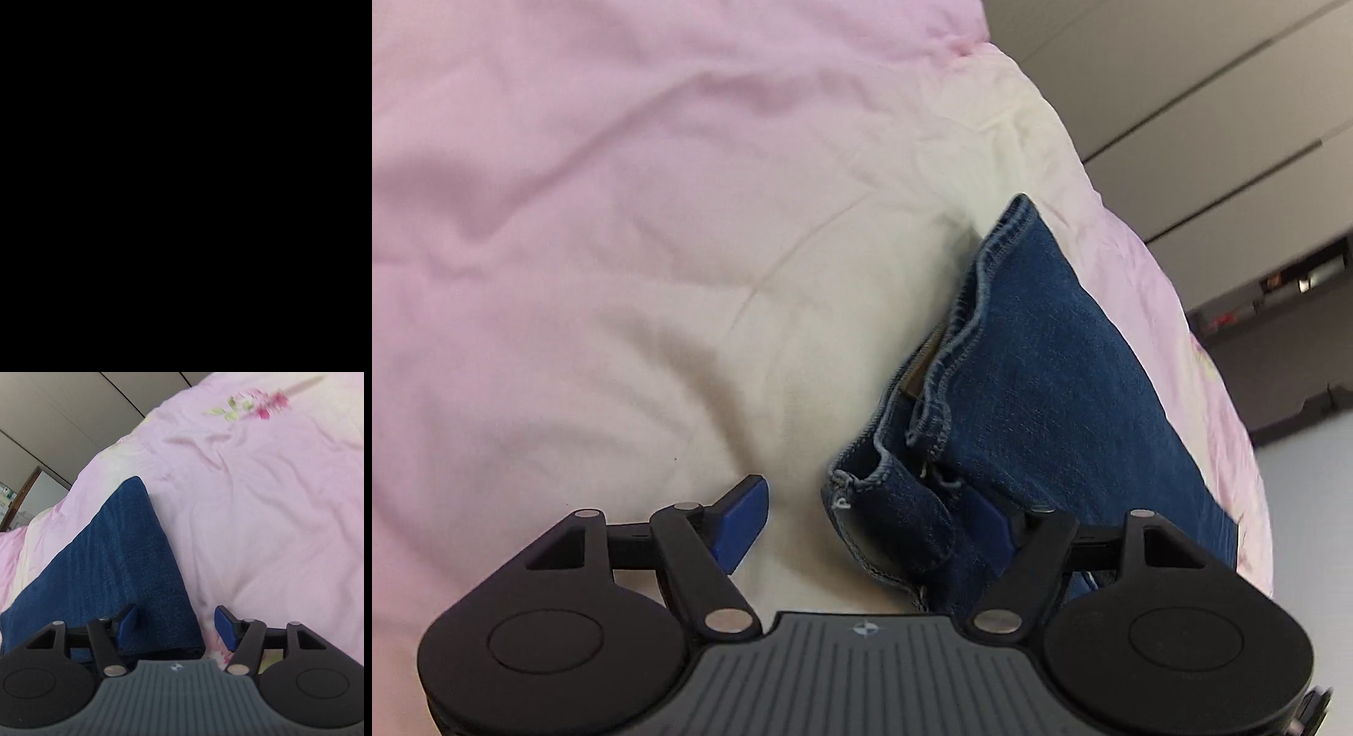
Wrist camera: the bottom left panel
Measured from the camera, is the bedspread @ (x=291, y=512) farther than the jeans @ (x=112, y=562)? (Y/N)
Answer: N
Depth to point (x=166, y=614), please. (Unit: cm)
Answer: 13.1 cm
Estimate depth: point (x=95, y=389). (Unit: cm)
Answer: 101.8 cm
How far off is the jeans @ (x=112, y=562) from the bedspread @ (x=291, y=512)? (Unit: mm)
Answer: 163 mm
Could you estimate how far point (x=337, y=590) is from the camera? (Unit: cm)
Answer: 10.7 cm
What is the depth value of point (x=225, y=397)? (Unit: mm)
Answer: 280 mm
